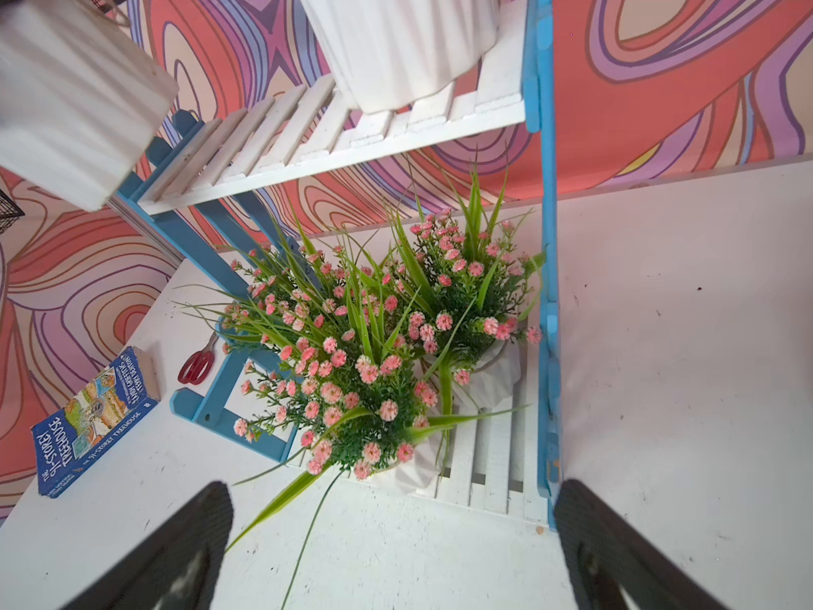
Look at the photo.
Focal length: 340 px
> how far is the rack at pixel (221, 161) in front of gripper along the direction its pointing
0.190 m from the fingertips.
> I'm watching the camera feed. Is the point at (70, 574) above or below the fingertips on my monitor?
In the camera image, the point at (70, 574) is below the fingertips.
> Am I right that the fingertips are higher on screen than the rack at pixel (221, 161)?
No.
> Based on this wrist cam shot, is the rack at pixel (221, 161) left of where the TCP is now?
Yes.
